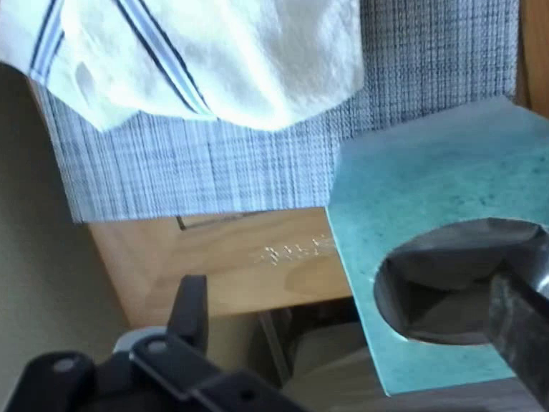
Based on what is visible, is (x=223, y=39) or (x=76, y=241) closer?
(x=223, y=39)

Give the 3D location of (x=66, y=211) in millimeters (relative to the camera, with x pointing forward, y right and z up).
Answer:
(476, -191, -5)

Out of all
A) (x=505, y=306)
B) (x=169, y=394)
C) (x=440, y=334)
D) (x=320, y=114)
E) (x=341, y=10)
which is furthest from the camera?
(x=320, y=114)

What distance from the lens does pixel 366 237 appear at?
0.25m

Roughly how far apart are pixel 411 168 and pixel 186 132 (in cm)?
19.0

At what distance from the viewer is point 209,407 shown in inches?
3.44

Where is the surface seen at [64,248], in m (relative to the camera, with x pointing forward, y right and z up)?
(0.473, -0.193, -0.039)

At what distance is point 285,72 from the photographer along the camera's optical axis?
32.5 centimetres

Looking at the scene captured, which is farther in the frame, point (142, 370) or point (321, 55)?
point (321, 55)

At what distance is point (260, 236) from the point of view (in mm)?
407

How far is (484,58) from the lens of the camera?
340mm

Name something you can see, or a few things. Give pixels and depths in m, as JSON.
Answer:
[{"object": "towel", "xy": [220, 36], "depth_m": 0.332}, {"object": "box", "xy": [456, 187], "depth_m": 0.235}]

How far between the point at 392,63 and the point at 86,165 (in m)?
0.24

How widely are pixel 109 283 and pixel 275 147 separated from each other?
0.688 ft

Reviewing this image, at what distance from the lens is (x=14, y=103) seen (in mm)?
460

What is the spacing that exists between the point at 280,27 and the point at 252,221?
14.7cm

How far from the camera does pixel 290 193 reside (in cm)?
39.1

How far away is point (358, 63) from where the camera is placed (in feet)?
1.06
